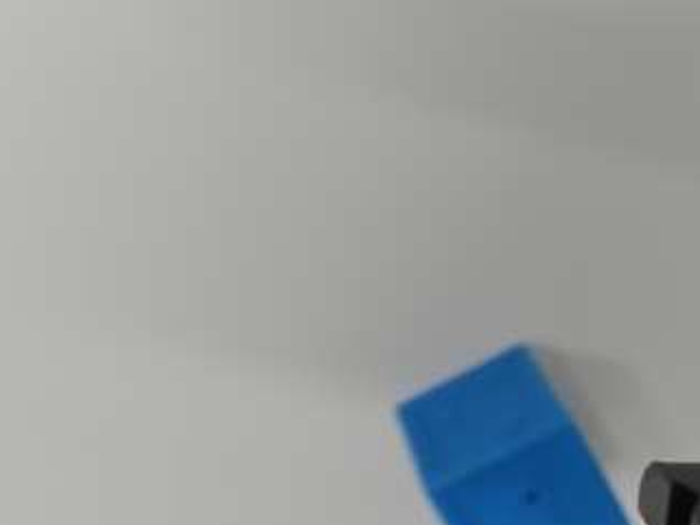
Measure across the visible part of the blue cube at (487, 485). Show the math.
Physical size ≈ 5.2 cm
Endpoints: (437, 511), (582, 438)
Apparent size = √((582 - 437)² + (511 - 438)²) = 162 px
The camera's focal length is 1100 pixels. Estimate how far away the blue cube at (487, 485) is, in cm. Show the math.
Distance = focal length · physical size / apparent size = 1100 · 5.2 / 162 = 35.3 cm
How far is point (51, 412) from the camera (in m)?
0.41
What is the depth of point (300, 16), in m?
0.36
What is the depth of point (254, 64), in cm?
36.5
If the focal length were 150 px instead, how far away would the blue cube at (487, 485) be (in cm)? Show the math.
Distance = focal length · physical size / apparent size = 150 · 5.2 / 162 = 4.8 cm
